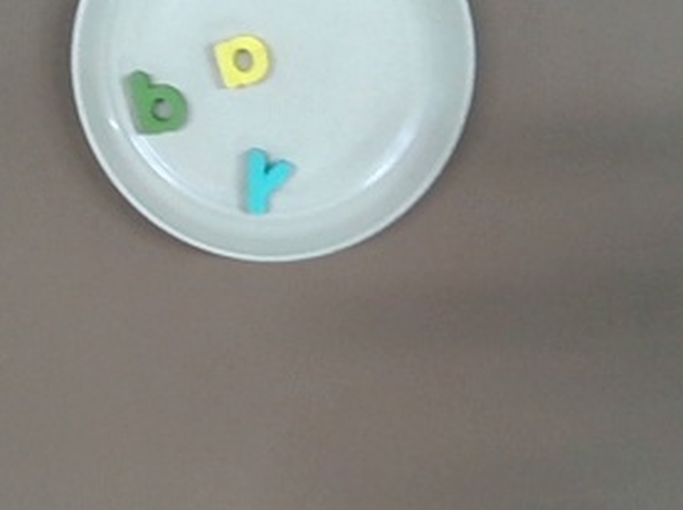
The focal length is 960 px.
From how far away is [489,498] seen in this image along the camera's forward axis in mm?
591

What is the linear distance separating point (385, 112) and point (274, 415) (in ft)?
0.617

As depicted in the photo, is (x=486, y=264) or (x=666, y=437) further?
(x=666, y=437)

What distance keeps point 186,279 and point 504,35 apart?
0.213 metres

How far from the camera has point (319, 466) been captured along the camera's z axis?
572mm

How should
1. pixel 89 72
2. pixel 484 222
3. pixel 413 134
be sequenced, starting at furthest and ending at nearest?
pixel 484 222
pixel 413 134
pixel 89 72

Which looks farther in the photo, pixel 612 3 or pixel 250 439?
pixel 250 439

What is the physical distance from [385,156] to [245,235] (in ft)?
0.277

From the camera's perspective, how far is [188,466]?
0.562 m

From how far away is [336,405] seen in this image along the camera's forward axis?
559 mm

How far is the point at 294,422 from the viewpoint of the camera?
56.0 centimetres

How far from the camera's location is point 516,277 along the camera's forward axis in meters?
0.544

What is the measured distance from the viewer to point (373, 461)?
22.61 inches

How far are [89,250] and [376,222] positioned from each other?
156 mm

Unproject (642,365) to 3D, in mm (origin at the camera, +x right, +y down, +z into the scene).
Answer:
(175, 65, 572)

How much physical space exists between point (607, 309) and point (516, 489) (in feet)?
0.412

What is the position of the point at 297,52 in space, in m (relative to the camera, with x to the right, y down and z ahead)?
(-0.023, -0.103, 0.486)

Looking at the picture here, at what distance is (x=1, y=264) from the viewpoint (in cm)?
50.9

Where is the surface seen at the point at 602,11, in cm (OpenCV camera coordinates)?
(13.4, -12.6, 50.2)

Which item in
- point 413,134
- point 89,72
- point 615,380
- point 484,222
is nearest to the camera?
point 89,72

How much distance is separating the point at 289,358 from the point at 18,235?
0.166 m

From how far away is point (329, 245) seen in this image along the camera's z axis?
503 mm
